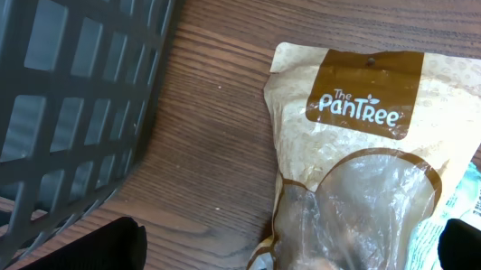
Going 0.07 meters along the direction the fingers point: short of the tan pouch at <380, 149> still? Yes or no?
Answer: yes
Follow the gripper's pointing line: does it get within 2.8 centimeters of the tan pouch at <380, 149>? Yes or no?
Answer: no
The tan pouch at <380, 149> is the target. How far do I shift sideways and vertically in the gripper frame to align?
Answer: right: 0.065 meters, down: 0.024 meters
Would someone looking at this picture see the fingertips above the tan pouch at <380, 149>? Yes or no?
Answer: no
